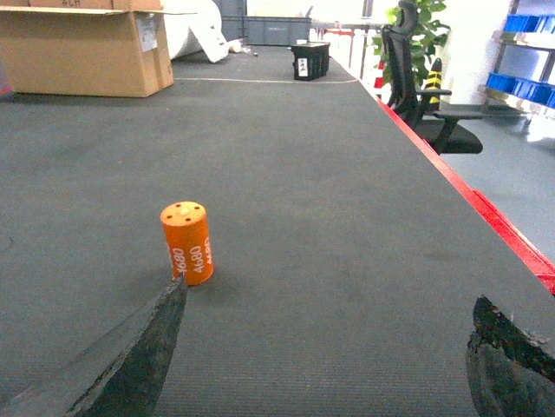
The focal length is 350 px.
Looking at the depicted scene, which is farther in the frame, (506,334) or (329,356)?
(329,356)

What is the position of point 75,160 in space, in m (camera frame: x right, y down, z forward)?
(-0.404, -0.110, 0.676)

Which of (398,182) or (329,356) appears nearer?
(329,356)

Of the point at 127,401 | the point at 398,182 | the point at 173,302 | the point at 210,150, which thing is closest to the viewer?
the point at 127,401

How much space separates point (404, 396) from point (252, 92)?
112.8 cm

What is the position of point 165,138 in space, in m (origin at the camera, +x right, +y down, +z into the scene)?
(-0.271, -0.179, 0.797)

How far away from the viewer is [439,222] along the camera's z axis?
499 millimetres

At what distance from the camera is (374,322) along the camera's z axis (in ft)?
1.105

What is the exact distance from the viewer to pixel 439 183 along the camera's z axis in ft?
2.038

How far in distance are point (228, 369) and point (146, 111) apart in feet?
2.906

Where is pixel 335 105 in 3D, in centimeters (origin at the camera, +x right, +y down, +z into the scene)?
(16.1, -34.6, 108.5)

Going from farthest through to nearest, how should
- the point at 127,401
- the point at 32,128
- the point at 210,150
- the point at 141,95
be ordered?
1. the point at 141,95
2. the point at 32,128
3. the point at 210,150
4. the point at 127,401

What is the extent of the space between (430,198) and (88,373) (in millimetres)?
575

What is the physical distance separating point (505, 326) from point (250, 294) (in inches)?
11.76

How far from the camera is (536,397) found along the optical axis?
70 mm

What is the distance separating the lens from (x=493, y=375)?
0.279 ft

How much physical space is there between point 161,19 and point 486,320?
1397 mm

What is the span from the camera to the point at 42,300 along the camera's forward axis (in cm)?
35.2

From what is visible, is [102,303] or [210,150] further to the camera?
[210,150]

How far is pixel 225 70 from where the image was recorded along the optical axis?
165.0 centimetres

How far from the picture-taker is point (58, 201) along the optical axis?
529mm

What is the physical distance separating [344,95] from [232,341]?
107.4 centimetres

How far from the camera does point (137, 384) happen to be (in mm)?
75
